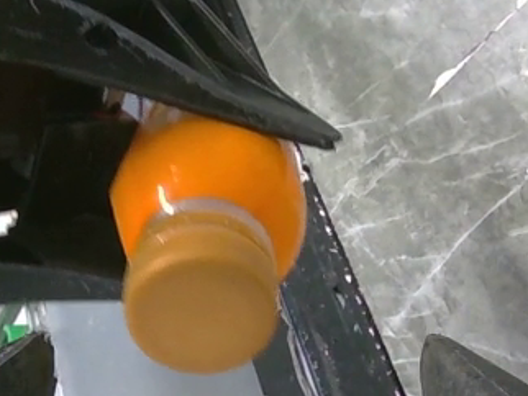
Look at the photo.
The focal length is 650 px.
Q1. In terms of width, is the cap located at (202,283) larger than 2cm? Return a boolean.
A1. True

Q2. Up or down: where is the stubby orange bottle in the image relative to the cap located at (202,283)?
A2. up

